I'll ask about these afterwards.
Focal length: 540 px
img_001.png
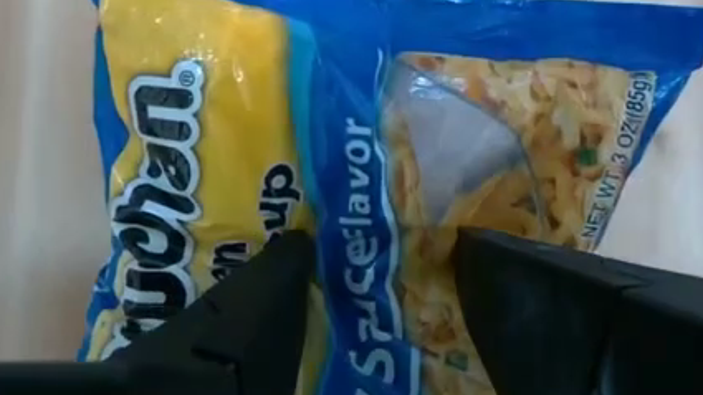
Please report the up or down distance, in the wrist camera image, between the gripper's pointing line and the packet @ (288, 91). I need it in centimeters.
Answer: up: 3.5
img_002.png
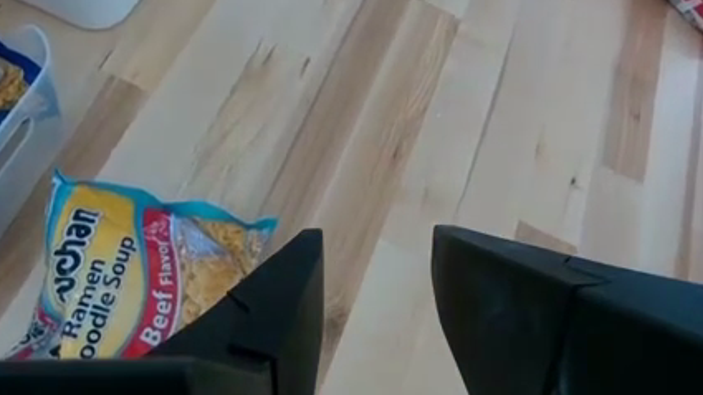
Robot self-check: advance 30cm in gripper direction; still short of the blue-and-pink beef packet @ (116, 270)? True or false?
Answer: false
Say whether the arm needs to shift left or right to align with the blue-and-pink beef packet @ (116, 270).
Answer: left
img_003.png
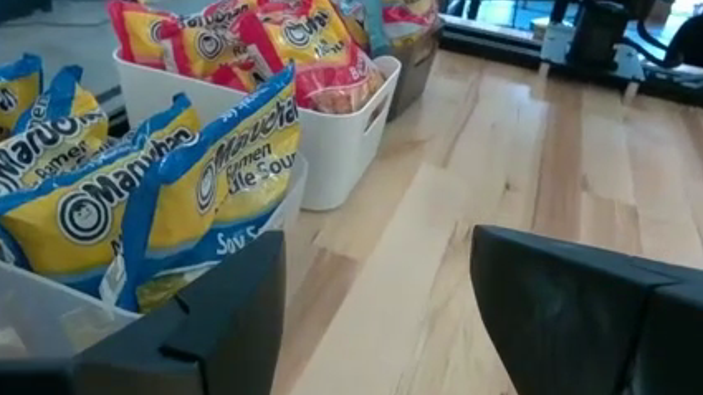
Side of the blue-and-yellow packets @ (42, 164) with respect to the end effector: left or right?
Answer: left
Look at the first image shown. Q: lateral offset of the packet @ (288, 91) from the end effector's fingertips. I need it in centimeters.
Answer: left: 1.7
